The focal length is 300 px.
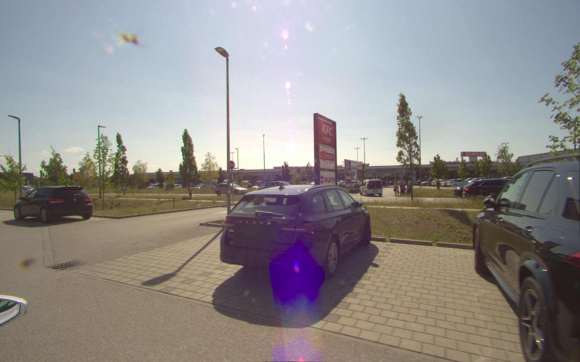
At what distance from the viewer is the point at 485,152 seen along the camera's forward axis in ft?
171

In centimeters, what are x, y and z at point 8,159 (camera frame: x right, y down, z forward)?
(-2696, -251, 2840)

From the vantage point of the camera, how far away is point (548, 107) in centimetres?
980

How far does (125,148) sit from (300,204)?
36956mm

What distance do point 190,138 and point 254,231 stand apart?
27.9 metres

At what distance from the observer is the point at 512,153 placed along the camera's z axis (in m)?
33.3

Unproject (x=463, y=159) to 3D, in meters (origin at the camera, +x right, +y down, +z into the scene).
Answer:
(35.59, -5.37, 61.05)

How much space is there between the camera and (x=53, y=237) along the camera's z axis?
8.68m

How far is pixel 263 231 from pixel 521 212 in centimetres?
316

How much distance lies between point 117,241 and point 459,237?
1208cm

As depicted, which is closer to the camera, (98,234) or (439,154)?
(98,234)

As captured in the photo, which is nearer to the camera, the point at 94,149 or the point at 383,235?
the point at 383,235

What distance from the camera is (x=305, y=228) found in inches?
166

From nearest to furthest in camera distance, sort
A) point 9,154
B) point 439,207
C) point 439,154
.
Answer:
point 439,207, point 9,154, point 439,154

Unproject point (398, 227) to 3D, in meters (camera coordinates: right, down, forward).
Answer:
(4.59, 1.65, 12.52)

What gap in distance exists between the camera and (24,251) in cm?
693

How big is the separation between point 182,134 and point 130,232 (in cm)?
2193

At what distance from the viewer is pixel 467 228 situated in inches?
488

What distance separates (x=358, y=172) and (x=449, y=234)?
35758 mm

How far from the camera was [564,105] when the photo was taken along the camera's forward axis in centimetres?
880

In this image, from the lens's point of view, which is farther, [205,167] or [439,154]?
[205,167]

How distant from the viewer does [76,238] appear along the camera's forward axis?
8483mm

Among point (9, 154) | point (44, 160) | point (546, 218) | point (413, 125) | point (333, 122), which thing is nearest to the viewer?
point (546, 218)
